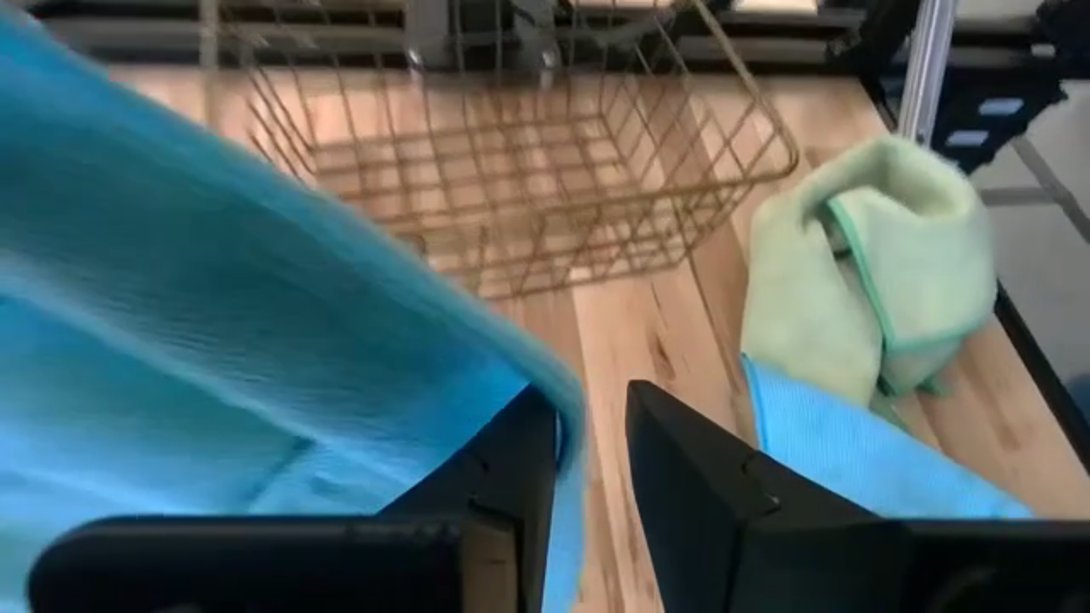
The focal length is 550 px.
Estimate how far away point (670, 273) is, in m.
0.37
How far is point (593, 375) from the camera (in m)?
0.33
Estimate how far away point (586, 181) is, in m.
0.39
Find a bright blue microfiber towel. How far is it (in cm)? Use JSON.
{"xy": [256, 372], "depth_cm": 10.8}
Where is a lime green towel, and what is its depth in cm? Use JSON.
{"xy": [872, 271], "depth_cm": 32.2}
